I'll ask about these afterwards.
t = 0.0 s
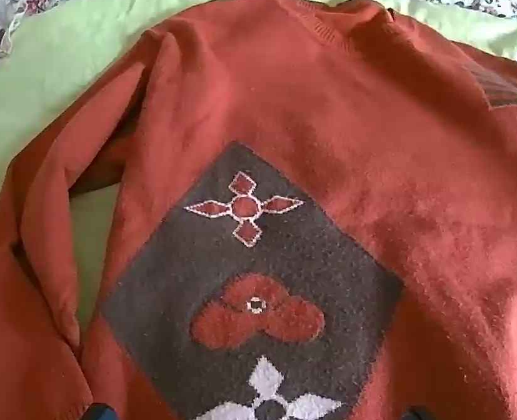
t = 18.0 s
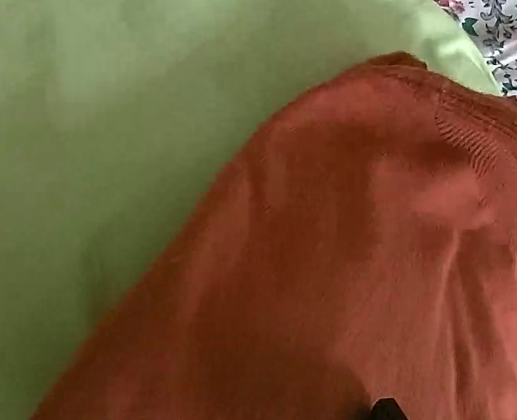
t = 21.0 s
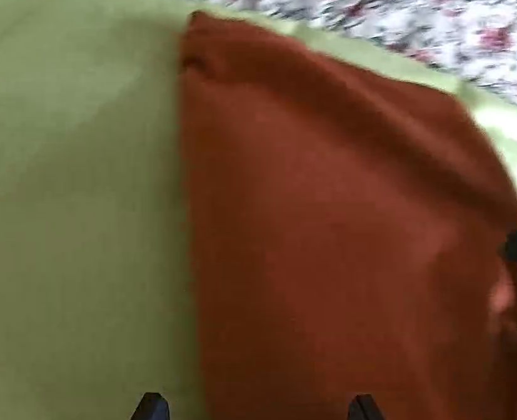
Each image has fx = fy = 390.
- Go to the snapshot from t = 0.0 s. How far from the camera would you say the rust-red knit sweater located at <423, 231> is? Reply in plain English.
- I'd estimate 25 cm.
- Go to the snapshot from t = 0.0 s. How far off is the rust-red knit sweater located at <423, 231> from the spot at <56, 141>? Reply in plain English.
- 27 cm or so.
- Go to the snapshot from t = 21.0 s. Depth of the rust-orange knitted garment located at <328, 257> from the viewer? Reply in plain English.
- Maybe 16 cm.
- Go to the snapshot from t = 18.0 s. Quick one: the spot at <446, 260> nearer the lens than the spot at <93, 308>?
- Nope
